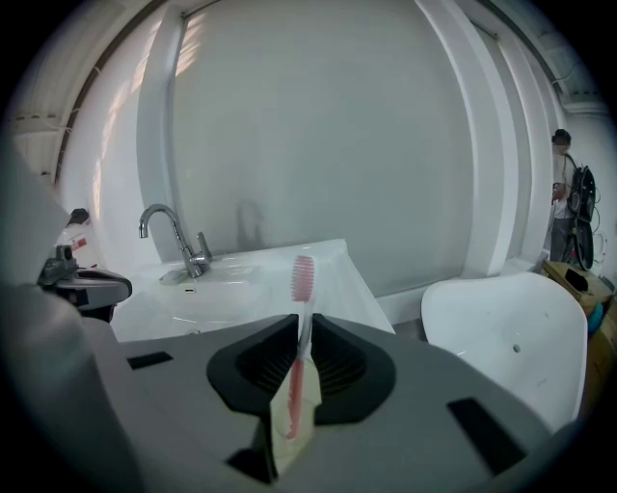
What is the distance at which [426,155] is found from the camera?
461 millimetres

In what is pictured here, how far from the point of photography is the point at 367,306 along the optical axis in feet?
0.755

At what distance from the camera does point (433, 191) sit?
50.9cm

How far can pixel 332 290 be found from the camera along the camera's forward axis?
0.300 meters

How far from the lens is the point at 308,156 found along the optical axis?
1.594 feet

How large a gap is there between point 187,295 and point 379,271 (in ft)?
2.520

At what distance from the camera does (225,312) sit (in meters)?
0.381

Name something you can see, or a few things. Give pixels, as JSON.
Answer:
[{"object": "pink toothbrush", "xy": [303, 284]}, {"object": "pale translucent cup", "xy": [290, 416]}]

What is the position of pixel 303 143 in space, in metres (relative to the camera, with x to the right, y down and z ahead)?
(-0.024, -0.365, 0.471)

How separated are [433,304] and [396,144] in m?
0.604

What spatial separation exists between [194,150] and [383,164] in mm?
791

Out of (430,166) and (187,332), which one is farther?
(430,166)

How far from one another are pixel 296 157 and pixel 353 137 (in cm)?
22.7

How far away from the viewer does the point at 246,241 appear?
0.591 metres

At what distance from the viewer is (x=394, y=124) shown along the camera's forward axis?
1.412ft

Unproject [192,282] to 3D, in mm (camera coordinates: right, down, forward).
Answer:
(-379, 126, 387)

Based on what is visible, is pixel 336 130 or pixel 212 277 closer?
pixel 212 277

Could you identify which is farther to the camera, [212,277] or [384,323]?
[212,277]
